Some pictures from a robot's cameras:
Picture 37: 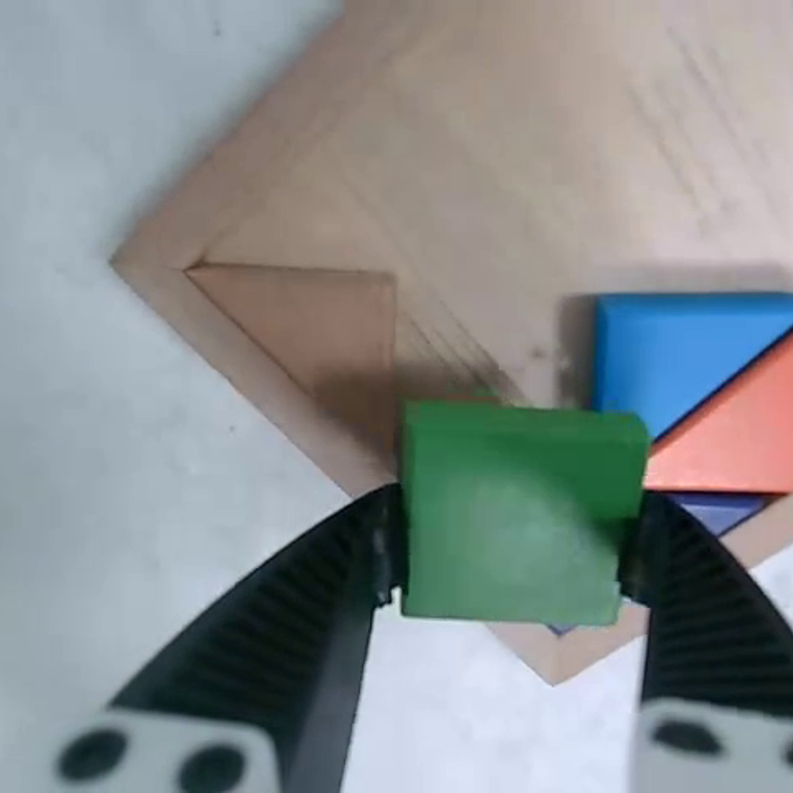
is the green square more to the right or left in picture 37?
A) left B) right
B
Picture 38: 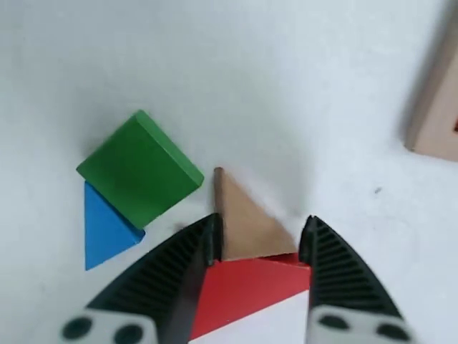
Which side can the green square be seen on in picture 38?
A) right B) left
B
